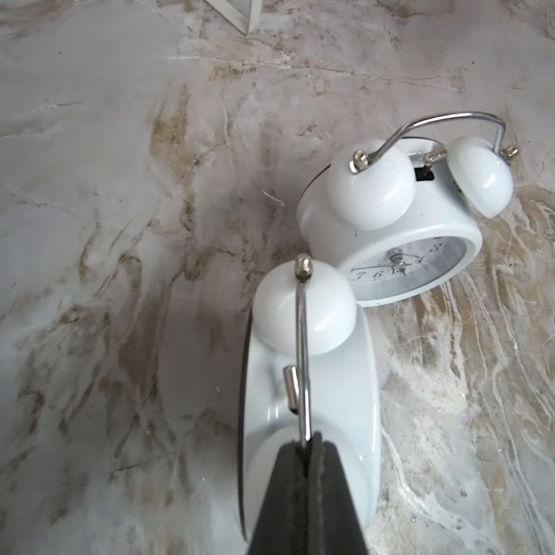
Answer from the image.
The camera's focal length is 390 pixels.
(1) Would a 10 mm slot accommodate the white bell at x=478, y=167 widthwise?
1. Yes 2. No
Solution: 2
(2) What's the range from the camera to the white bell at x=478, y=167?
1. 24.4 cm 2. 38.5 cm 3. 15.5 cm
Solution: 3
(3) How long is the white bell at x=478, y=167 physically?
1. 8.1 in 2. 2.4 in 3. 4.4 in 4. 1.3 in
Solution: 4
